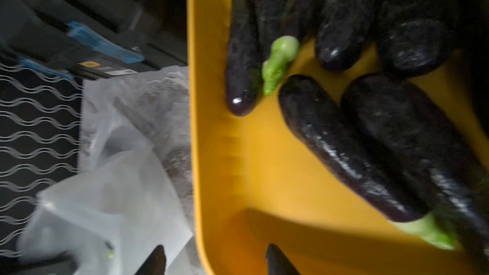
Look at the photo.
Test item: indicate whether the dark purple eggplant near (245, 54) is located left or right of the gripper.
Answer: right
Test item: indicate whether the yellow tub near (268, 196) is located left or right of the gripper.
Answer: right
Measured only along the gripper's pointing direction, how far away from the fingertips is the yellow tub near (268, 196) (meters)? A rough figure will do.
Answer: 0.11
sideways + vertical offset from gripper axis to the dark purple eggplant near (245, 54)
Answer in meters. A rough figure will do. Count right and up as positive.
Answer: [0.03, 0.09]
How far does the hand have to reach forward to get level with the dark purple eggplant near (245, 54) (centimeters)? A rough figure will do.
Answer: 15
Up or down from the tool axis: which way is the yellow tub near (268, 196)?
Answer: down
